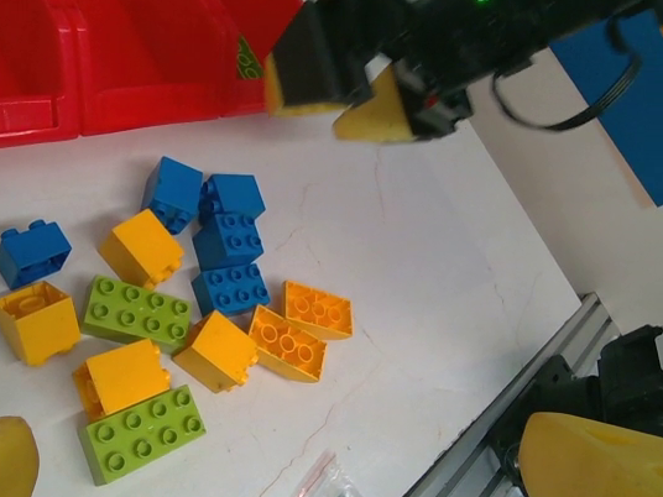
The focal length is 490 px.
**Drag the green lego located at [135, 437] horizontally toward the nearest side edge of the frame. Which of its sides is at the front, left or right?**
left

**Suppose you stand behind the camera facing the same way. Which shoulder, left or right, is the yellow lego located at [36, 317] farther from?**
right

